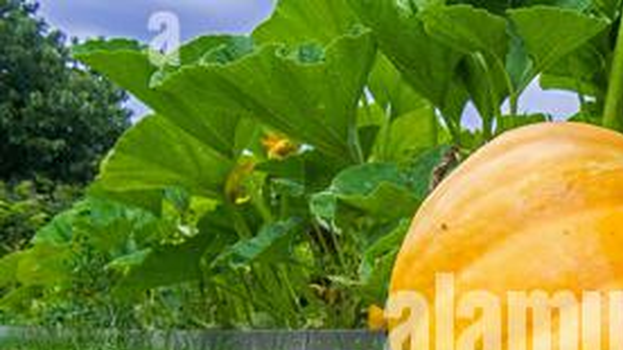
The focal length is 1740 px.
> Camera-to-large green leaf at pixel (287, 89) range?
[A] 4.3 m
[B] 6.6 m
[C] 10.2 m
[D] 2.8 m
D
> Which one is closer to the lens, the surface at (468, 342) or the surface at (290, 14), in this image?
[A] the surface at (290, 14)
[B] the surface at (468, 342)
B
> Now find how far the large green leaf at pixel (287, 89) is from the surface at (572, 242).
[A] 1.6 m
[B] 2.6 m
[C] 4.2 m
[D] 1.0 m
D
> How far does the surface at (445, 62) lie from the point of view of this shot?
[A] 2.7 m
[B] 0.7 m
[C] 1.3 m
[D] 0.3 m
A
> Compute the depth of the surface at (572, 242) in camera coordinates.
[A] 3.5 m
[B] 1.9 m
B
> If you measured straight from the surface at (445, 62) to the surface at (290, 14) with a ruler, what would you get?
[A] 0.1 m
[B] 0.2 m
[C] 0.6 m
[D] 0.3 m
C
